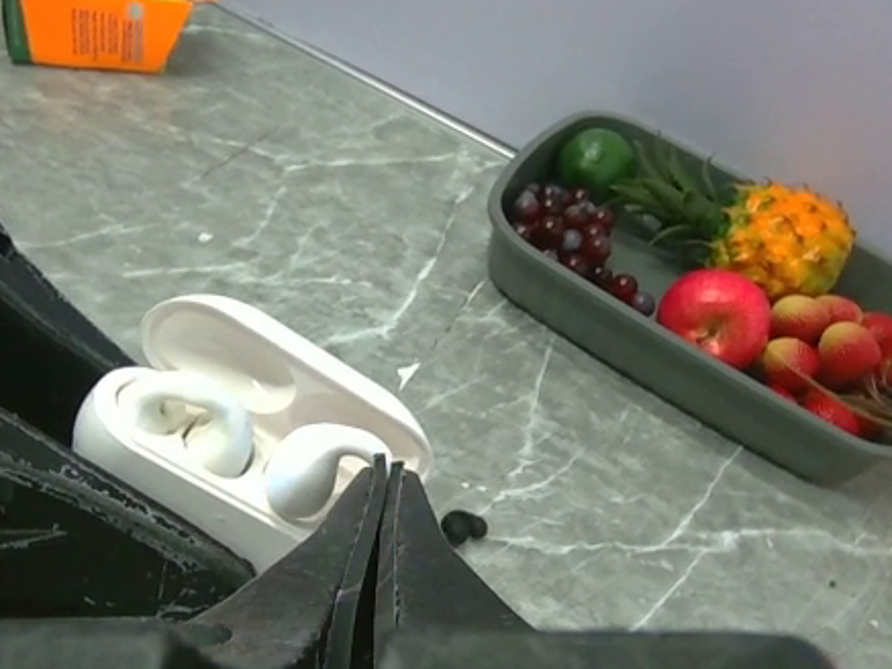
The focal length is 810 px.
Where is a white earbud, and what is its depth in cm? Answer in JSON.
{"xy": [303, 466], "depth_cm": 15.1}
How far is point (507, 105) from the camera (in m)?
0.753
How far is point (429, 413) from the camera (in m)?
0.518
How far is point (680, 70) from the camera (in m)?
0.665
